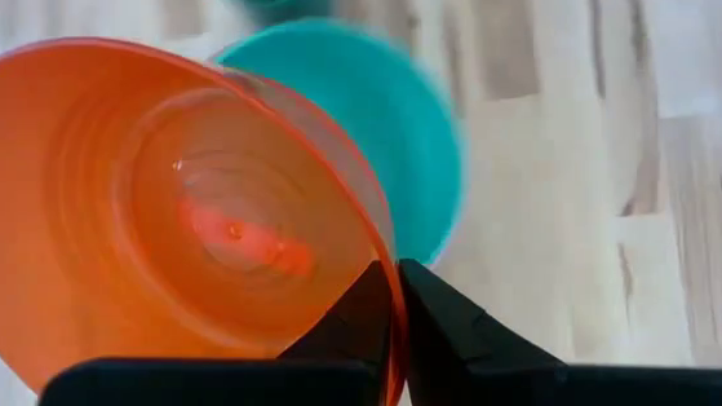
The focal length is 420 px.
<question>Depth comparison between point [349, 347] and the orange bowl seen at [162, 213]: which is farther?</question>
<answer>The orange bowl seen at [162, 213]</answer>
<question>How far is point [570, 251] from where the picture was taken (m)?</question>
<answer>Approx. 0.327 meters</answer>
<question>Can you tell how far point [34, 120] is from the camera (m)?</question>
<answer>Approx. 0.111 meters</answer>
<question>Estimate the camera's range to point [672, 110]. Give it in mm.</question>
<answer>Approx. 340 millimeters</answer>
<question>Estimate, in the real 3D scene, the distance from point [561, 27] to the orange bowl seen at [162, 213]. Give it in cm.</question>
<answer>Approx. 34.5 centimeters</answer>
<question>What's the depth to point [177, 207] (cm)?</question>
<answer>Approx. 14.0 centimeters</answer>
